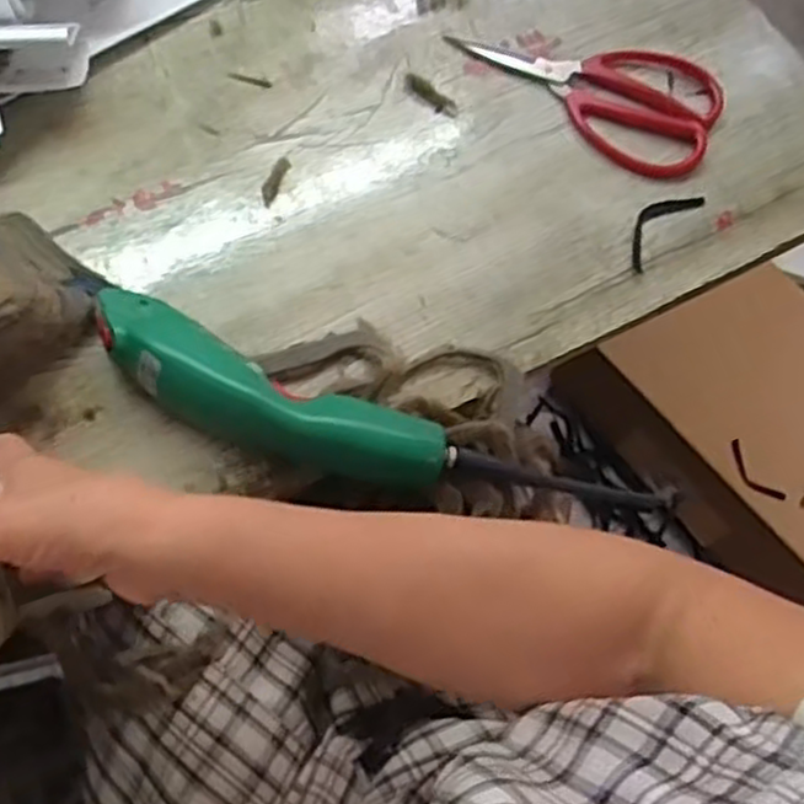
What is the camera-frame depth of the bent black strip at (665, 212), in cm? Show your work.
Edges: (702, 196), (632, 272)
Real size across the line of sight ≈ 6.7 cm
Apparent size = √((702 − 632)² + (272 − 196)²) = 103 px
Focal length ≈ 920 px
Distance from the camera = focal length × real size ÷ apparent size = 920 × 6.7 ÷ 103 = 59.8 cm
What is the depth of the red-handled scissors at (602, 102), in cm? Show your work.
Edges: (443, 36), (709, 141)
Real size across the line of sight ≈ 20.0 cm
Apparent size = √((709 − 443)² + (141 − 36)²) = 286 px
Distance from the camera = focal length × real size ÷ apparent size = 920 × 20.0 ÷ 286 = 64.3 cm
